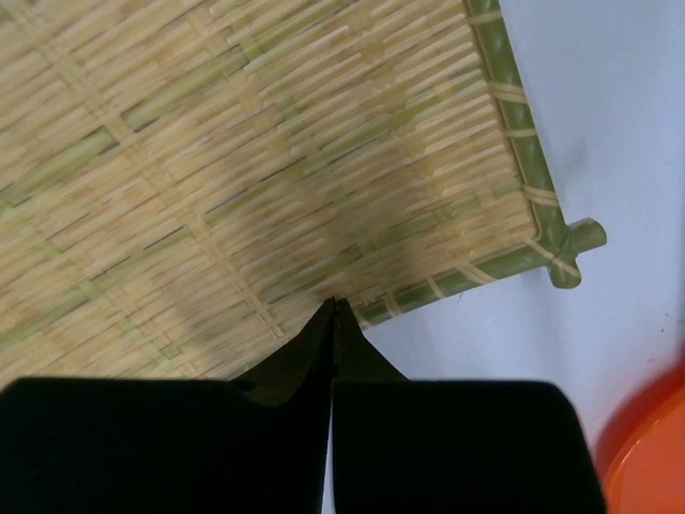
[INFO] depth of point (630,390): 19.6cm
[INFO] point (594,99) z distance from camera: 13.2cm
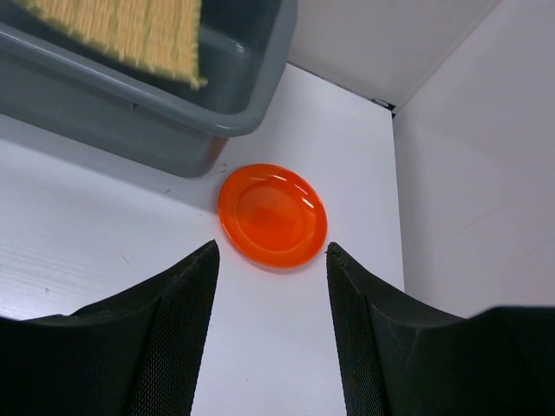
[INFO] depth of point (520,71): 44.8cm
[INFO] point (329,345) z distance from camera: 40.1cm
